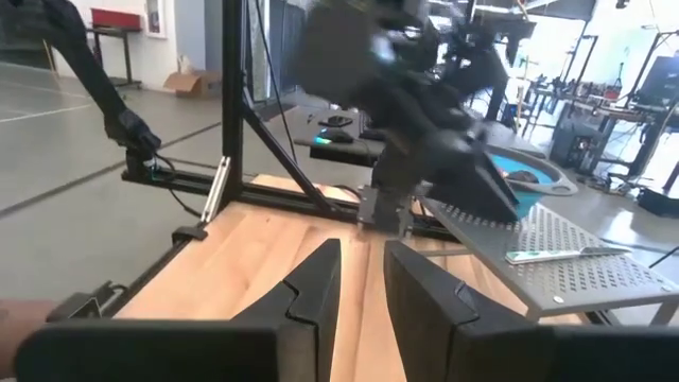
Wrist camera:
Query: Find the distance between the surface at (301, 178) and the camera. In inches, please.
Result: 30 in.
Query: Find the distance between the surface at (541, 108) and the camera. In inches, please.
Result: 180 in.
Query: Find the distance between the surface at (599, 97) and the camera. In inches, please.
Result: 165 in.
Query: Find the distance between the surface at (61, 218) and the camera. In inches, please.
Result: 84 in.
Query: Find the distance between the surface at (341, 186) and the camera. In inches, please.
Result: 38 in.
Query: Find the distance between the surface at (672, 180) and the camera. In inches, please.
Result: 146 in.
